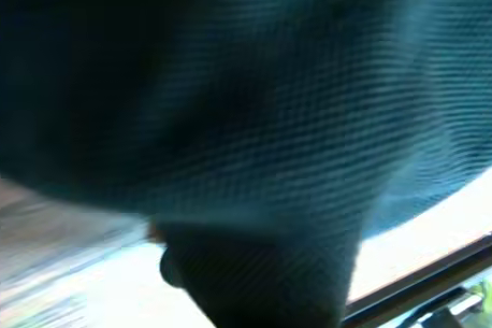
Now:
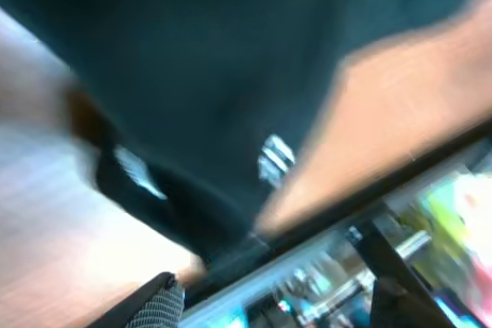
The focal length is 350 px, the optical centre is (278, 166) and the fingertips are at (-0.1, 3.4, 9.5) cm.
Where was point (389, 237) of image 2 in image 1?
[461, 318]
